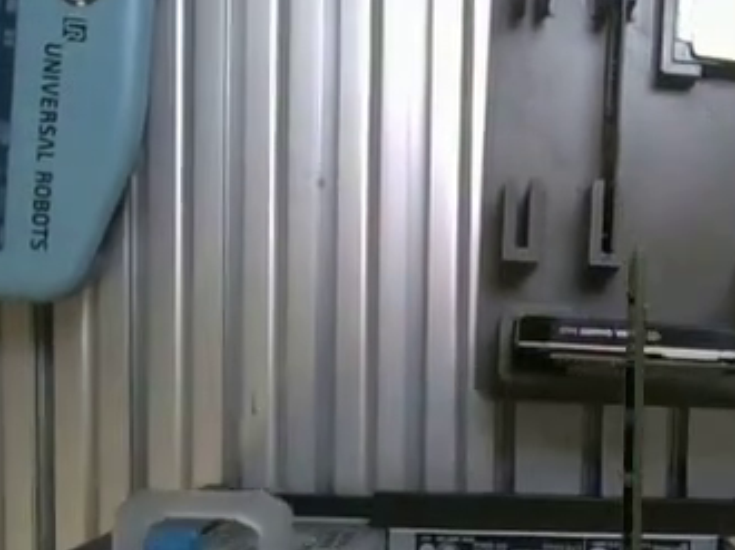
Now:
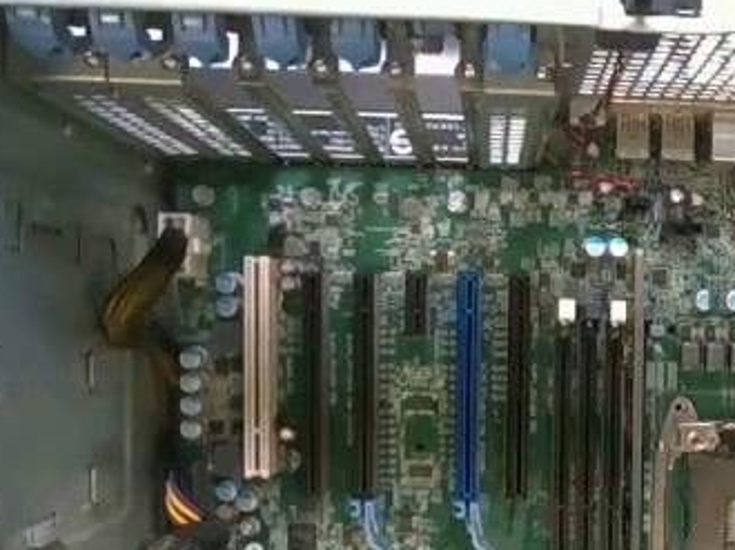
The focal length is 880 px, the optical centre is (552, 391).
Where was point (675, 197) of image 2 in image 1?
out of view
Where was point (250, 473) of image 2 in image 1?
out of view
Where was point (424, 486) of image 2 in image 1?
out of view
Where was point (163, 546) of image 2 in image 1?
out of view
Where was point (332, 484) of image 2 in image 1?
out of view
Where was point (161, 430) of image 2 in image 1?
out of view
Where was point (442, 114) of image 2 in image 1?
out of view
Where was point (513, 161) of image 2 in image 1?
out of view
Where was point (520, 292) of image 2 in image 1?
out of view
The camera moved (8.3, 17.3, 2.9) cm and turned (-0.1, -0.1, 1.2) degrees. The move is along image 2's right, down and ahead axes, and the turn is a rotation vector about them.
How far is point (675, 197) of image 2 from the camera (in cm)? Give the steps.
Same point in image 1: out of view, so can't triangulate
Estimated depth ≈ 34.8 cm
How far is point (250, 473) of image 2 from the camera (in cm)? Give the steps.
Same point in image 1: out of view, so can't triangulate
Estimated depth ≈ 34.2 cm
